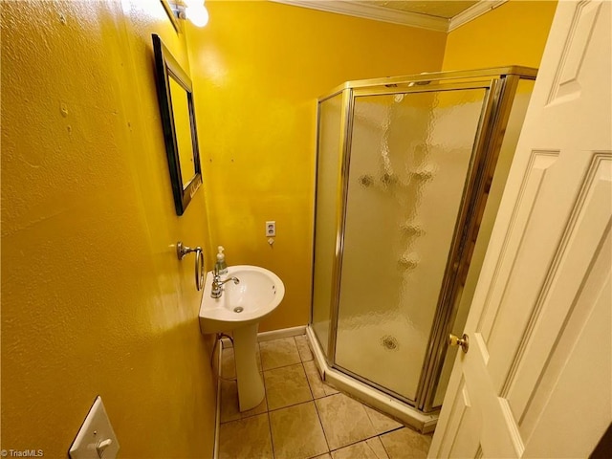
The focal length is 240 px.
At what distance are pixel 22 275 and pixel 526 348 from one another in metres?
0.84

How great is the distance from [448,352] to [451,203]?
2.62 ft

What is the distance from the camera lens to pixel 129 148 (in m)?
0.51

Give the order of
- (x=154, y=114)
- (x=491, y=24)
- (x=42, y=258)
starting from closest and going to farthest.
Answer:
1. (x=42, y=258)
2. (x=154, y=114)
3. (x=491, y=24)

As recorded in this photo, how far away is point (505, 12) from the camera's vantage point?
1288 mm

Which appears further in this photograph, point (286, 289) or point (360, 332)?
point (286, 289)

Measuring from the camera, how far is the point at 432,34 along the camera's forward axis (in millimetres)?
1615

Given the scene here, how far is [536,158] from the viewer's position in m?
0.56

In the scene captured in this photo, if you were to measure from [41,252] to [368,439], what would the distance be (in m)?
1.73

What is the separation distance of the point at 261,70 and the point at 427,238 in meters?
1.34

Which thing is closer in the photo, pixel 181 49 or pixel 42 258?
pixel 42 258

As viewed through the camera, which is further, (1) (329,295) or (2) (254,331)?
(1) (329,295)

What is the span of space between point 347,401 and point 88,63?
1.92 metres

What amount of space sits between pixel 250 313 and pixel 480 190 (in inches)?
46.9

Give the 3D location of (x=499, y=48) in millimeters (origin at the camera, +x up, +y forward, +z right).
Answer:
(993, 1339, 1061)

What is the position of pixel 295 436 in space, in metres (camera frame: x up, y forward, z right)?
(-1.17, 1.39, -0.06)

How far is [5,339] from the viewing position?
212 mm

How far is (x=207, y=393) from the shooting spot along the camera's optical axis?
4.08 ft

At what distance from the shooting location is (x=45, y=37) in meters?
0.28

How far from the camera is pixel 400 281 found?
1420mm

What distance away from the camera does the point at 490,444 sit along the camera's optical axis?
62cm

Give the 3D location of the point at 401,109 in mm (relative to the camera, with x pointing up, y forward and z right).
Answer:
(592, 1205, 469)

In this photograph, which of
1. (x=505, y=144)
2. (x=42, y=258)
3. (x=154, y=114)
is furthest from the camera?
(x=505, y=144)
